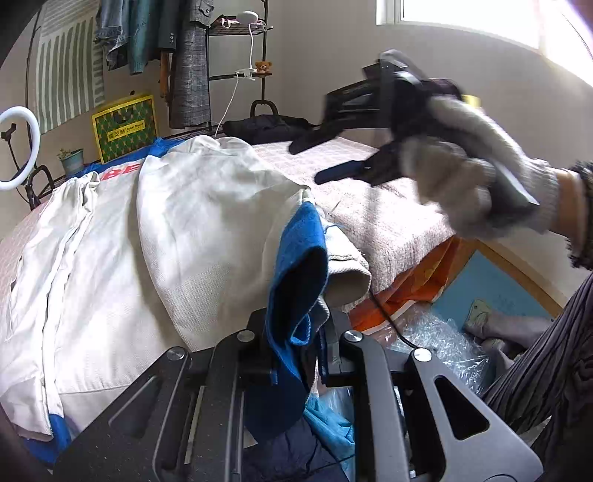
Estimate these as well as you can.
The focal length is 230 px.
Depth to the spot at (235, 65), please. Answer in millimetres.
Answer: 1151 millimetres.
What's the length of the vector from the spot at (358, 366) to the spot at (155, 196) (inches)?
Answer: 12.5 inches.
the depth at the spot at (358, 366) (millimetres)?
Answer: 64 millimetres.
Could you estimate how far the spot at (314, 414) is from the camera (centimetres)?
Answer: 31.9 centimetres.
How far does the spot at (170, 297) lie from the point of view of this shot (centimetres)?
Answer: 14.6 centimetres.
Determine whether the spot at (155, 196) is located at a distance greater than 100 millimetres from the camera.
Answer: Yes.
